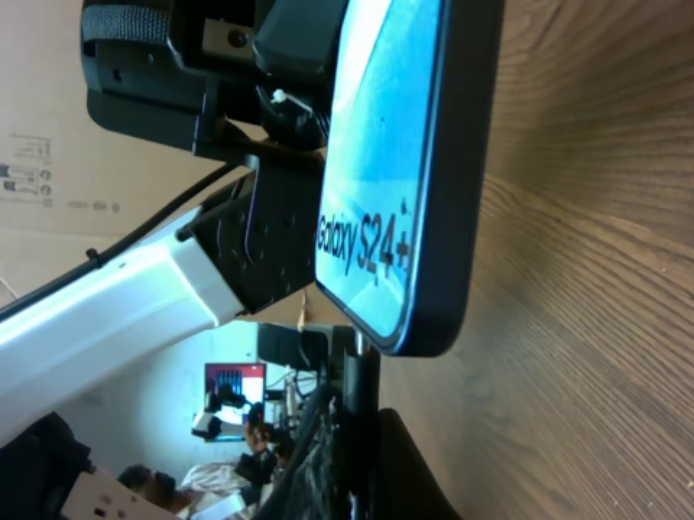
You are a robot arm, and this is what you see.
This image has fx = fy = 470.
does point (51, 78) sit closer to the lens than point (662, 263) does
Yes or no?
No
Need depth of point (547, 133) from the camera.
30.5 cm
how far away is point (667, 78) from the camera in this shot
20.9 cm
